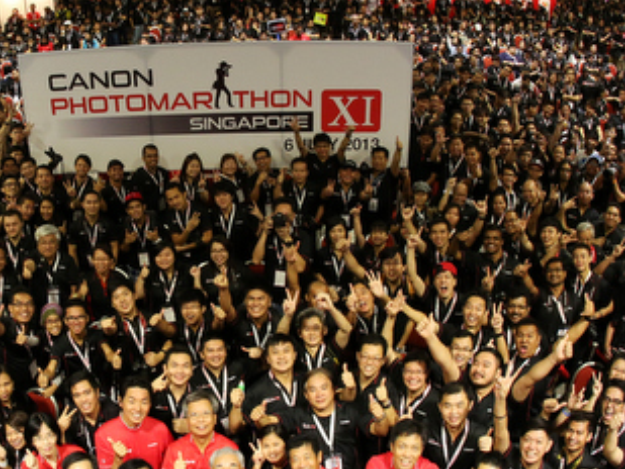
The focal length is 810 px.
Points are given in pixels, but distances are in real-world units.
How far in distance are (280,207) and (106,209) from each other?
1.94m

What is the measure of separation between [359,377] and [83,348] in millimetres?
1765

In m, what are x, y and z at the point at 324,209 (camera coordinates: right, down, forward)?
(0.10, -0.24, 7.84)

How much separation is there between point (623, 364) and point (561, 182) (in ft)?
11.3

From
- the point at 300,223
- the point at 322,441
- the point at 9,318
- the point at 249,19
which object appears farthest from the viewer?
the point at 249,19

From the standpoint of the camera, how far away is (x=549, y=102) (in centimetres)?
1265

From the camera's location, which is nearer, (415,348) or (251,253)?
(415,348)

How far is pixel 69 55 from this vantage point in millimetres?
8280

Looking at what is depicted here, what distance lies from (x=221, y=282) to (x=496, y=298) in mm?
2018

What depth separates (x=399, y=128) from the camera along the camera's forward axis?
861 cm

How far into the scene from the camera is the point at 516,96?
1253cm

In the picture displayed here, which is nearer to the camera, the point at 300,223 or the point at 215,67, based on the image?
the point at 300,223

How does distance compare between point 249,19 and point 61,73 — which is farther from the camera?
point 249,19

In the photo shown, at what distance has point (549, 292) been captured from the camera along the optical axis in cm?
614

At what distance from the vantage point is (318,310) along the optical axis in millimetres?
5000

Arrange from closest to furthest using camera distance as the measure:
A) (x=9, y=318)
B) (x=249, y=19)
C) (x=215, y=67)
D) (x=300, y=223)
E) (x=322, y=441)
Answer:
1. (x=322, y=441)
2. (x=9, y=318)
3. (x=300, y=223)
4. (x=215, y=67)
5. (x=249, y=19)

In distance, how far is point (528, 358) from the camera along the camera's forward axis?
5301mm

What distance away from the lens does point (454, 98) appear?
11985 millimetres

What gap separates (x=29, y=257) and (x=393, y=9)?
15.5 meters

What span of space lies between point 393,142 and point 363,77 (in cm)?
75

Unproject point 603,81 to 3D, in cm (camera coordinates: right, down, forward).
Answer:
(503, -271, 1542)

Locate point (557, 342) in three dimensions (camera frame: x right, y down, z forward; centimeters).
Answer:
(144, 65, 524)

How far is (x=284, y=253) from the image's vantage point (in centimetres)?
626
